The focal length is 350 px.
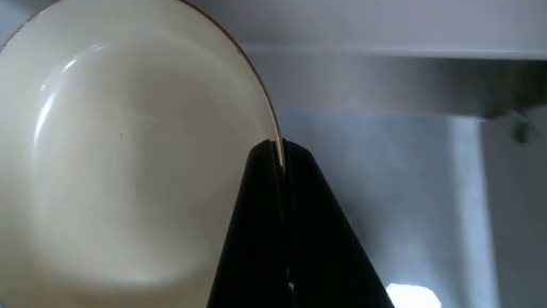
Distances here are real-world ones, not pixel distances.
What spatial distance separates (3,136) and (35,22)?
0.06 meters

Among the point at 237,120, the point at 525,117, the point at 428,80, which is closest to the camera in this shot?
the point at 237,120

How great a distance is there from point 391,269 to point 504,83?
1.387 feet

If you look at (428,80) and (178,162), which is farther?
(428,80)

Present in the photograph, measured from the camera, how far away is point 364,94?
1.814 ft

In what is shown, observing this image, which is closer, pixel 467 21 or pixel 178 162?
pixel 178 162

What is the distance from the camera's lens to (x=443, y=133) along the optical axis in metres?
0.67

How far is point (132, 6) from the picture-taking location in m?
0.14

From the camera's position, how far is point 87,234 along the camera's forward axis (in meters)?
0.16

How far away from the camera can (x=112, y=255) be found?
162 millimetres

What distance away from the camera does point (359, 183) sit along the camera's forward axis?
0.71 m

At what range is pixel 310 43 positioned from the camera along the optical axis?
11.41 inches

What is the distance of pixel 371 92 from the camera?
0.55 m

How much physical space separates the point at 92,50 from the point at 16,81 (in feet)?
0.12

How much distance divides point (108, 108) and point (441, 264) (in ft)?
2.31

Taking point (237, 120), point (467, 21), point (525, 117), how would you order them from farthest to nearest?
point (525, 117) > point (467, 21) > point (237, 120)

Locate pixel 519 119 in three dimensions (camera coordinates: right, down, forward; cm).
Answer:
(26.2, -3.6, 38.2)

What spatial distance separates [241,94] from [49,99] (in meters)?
0.10

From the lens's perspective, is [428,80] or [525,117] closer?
[525,117]

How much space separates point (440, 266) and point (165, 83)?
0.69m

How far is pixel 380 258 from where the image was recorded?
0.71 metres

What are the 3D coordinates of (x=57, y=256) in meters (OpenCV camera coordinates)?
(-0.104, 0.049, 0.160)

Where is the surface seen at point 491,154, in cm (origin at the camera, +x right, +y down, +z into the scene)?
(27.3, 0.0, 44.9)
